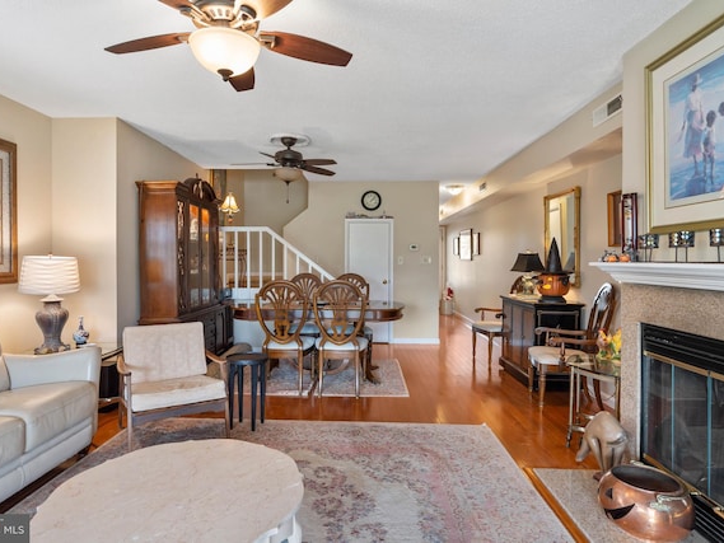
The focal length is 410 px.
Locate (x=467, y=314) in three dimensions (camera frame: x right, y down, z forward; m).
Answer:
(2.17, 0.90, 8.46)

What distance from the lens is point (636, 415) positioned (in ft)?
7.81

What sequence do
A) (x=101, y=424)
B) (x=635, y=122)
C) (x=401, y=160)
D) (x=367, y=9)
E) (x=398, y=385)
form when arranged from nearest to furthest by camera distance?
(x=367, y=9)
(x=635, y=122)
(x=101, y=424)
(x=398, y=385)
(x=401, y=160)

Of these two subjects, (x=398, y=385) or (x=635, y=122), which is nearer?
(x=635, y=122)

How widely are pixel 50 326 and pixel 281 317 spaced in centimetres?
184

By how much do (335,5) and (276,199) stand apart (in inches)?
270

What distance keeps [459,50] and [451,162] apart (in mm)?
2839

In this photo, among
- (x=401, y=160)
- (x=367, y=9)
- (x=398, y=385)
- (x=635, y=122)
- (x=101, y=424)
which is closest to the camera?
(x=367, y=9)

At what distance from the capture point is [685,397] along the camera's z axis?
2112 mm

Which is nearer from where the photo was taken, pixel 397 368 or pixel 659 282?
pixel 659 282

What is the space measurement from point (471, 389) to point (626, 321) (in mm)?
1898

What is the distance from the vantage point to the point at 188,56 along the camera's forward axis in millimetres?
2498

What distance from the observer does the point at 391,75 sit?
2776 mm

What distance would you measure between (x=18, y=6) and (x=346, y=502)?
3031 mm

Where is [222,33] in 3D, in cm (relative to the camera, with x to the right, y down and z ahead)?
(-57, -96, 162)

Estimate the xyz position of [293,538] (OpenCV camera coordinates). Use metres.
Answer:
(-0.25, 0.98, 1.48)

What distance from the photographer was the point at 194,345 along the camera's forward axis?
10.1 ft

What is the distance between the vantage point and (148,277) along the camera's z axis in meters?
3.92

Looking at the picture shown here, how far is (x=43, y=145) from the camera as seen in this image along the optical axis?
3.49 meters

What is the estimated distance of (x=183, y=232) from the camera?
13.4ft

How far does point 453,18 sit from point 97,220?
3323 mm

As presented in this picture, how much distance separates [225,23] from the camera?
1.76 metres

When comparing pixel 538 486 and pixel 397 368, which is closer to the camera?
pixel 538 486
